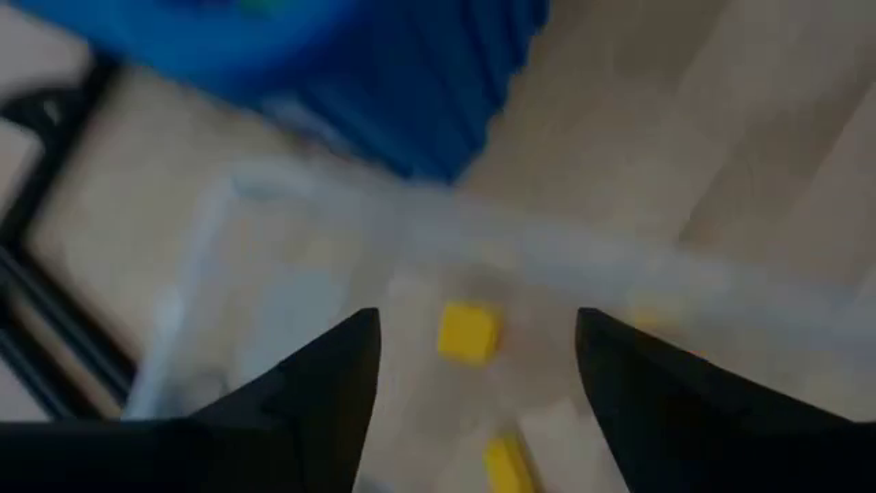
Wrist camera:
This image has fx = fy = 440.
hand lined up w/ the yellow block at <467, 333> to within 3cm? No
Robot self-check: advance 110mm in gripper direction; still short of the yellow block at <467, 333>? Yes
